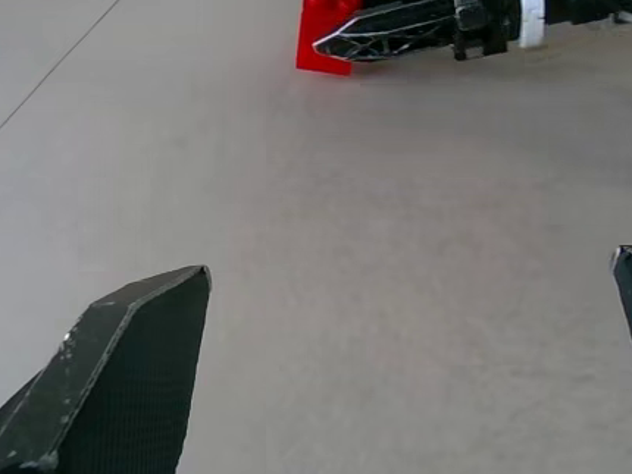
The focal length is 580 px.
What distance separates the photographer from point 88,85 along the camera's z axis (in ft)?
1.123

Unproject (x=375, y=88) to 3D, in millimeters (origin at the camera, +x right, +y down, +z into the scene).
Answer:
(32, -80, 314)

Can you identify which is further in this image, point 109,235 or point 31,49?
point 31,49

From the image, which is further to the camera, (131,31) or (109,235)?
(131,31)

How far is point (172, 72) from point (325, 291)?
7.14 inches

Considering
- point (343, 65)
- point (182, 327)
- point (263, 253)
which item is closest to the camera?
point (182, 327)

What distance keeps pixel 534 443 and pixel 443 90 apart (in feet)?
0.627

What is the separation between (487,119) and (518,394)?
14.8 centimetres

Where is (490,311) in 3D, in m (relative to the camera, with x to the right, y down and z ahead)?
(0.067, 0.029, 0.220)

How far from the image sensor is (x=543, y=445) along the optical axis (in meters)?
0.185

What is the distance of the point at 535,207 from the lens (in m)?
0.250

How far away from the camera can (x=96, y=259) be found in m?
0.258

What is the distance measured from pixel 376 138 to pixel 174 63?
138 millimetres

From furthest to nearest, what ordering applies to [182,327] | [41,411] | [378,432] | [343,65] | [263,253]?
1. [343,65]
2. [263,253]
3. [378,432]
4. [182,327]
5. [41,411]

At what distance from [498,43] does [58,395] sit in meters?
0.268

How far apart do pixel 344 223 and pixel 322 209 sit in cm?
1.4

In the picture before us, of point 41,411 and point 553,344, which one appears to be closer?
point 41,411

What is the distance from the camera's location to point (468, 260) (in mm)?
237

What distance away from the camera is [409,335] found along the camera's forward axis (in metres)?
0.218

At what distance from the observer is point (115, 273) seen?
0.826ft

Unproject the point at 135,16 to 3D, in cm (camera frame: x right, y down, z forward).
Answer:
(-11.6, -14.3, 38.7)

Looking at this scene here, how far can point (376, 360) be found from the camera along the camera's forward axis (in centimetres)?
21.3

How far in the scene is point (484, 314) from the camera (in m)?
0.220
